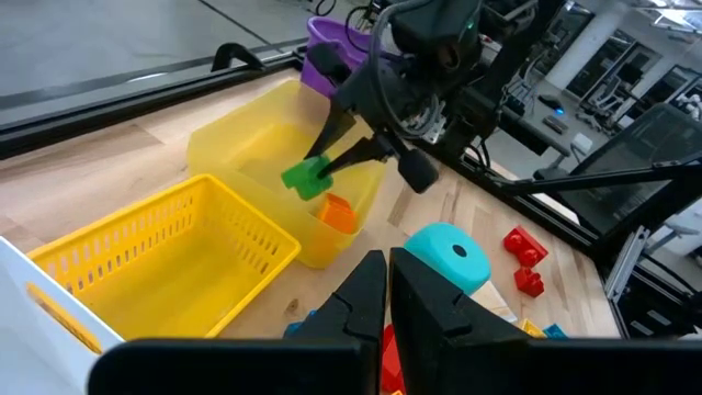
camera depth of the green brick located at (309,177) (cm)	38.0
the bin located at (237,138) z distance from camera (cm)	43.6
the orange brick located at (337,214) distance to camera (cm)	35.9
